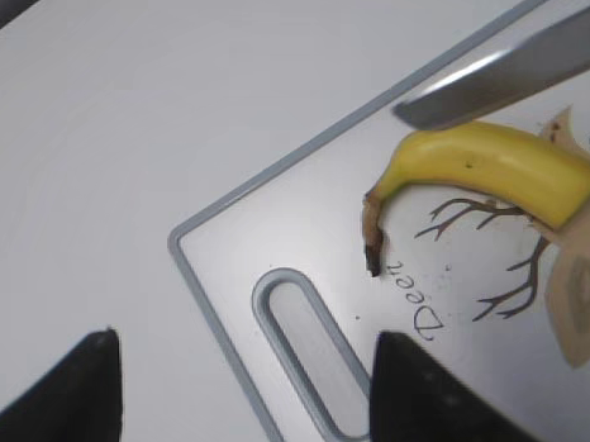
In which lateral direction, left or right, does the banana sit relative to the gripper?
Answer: right
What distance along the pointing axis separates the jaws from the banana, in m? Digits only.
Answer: 0.199
